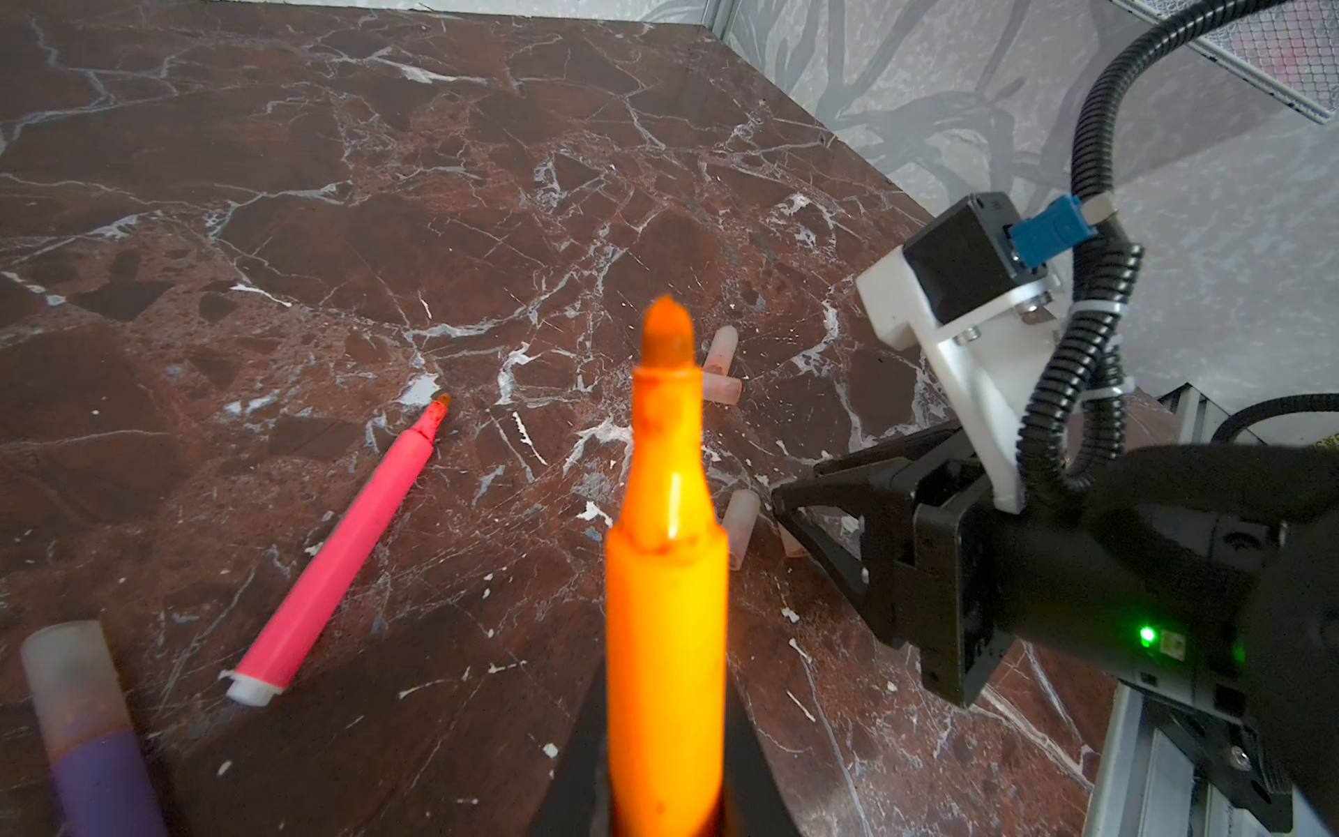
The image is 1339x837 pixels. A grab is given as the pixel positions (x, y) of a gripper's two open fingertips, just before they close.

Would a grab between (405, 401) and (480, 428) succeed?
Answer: No

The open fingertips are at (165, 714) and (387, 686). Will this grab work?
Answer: No

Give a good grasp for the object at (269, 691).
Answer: [[326, 508], [414, 541]]

